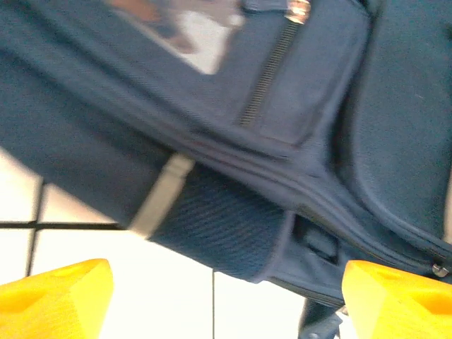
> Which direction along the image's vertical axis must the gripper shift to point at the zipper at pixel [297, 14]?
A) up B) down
A
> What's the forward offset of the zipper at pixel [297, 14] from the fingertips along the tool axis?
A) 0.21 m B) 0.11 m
B
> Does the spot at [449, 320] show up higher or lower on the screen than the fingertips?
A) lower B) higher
A
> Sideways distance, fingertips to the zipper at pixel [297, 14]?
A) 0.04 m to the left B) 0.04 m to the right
B
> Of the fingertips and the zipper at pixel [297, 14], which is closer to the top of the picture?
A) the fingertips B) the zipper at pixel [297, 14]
B
